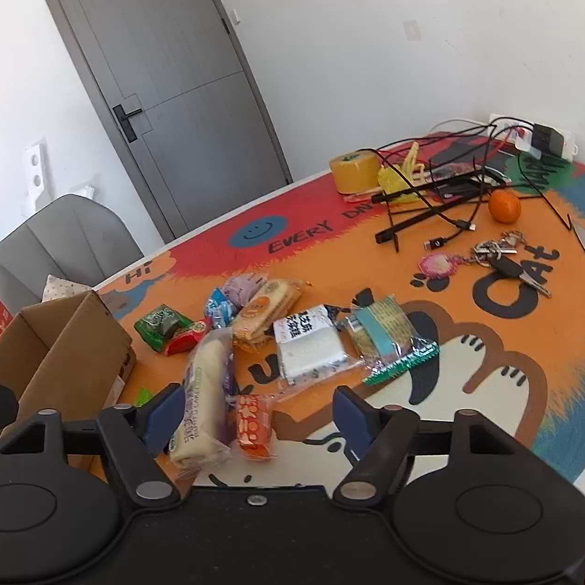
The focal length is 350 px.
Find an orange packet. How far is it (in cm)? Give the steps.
Position in the image: (255, 426)
Edge pixels: (235, 427), (272, 427)
Apparent size = 272 − 235 = 37 px
Actual size ≈ 2.6 cm
Depth = focal length × actual size ÷ apparent size = 350 × 2.6 ÷ 37 = 24.6 cm
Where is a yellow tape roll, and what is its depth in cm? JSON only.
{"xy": [355, 170], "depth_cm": 48.7}
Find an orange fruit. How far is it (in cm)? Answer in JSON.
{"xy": [503, 207], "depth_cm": 31.3}
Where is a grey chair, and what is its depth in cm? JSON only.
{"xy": [62, 247], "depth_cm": 94.2}
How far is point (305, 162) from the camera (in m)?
1.735
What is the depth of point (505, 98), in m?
0.468
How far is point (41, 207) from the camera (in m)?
1.592
